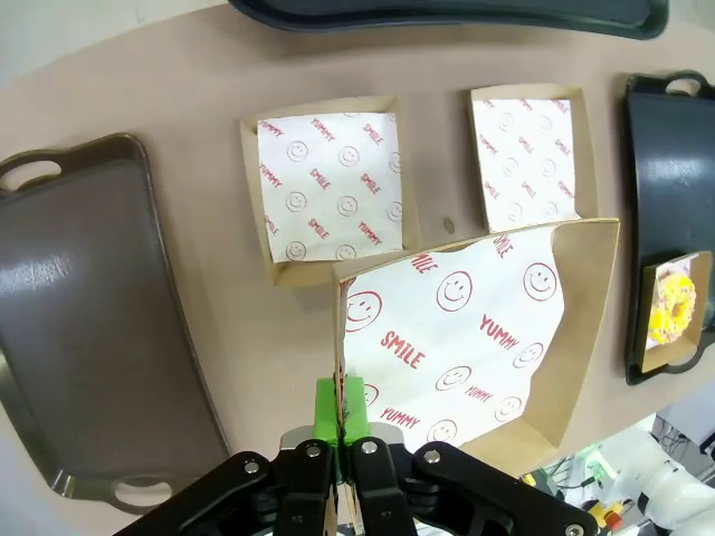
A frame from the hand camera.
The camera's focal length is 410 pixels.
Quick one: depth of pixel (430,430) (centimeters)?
~18.7cm
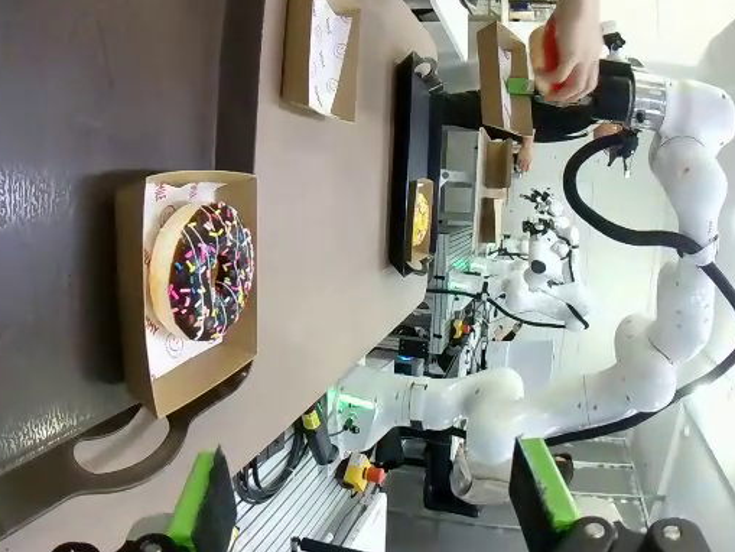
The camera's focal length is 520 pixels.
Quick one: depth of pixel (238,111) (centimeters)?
~38.6cm
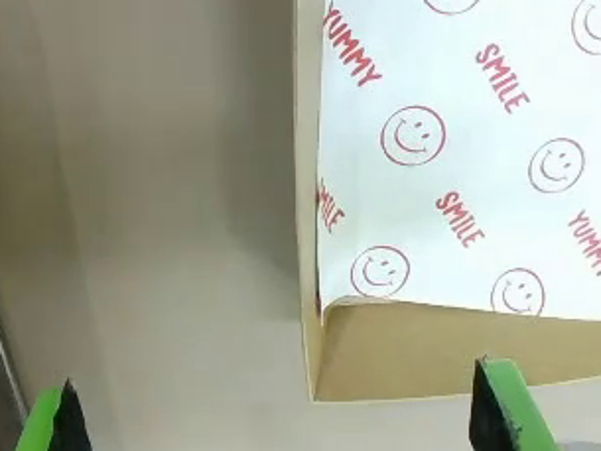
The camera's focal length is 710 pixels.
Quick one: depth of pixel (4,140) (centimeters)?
~18.7cm
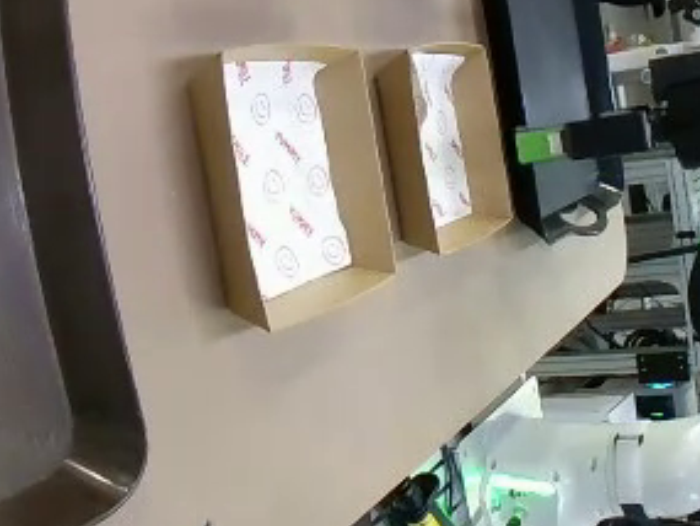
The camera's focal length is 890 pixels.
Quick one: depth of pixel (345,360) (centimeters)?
~56.1cm
